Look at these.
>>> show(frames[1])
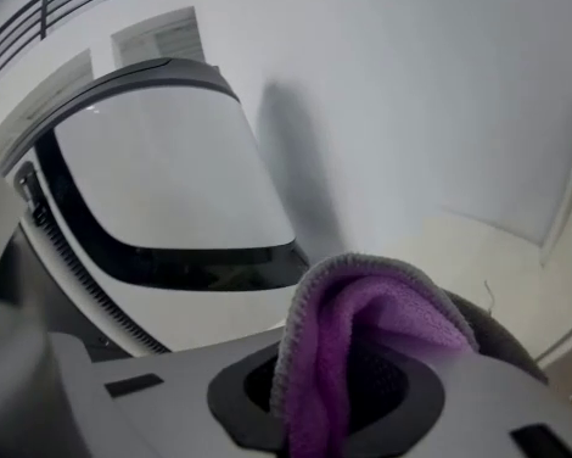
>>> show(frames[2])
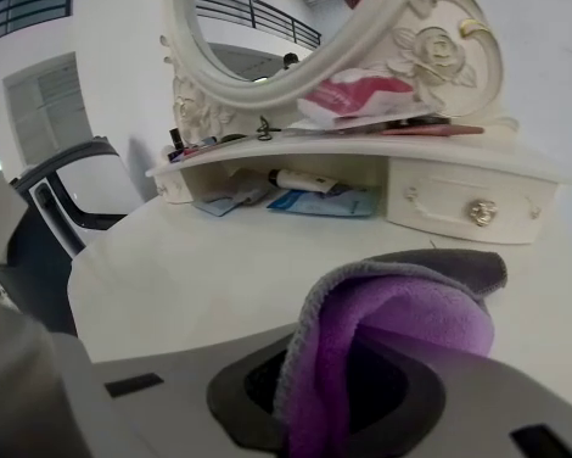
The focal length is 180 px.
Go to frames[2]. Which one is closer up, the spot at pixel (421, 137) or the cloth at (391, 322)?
the cloth at (391, 322)
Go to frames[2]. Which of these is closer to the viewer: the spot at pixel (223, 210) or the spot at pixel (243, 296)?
the spot at pixel (243, 296)
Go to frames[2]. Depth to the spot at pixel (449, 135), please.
12.1 centimetres
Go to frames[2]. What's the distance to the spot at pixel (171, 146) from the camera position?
43.2 centimetres
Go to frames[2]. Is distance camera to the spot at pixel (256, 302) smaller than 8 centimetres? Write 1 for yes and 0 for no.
0
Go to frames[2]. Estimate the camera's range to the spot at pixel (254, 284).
16.3 centimetres
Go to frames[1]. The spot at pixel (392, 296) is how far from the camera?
7.4 centimetres
